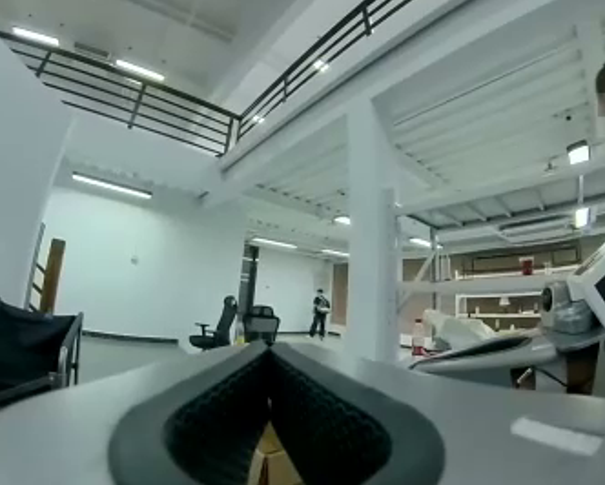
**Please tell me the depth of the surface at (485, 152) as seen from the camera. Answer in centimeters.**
around 267.6cm

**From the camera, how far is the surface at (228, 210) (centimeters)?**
around 504.5cm

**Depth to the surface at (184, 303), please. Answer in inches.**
around 171.4in

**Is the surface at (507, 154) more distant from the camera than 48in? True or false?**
true

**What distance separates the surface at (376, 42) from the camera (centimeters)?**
around 162.3cm

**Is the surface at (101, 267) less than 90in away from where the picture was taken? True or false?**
false

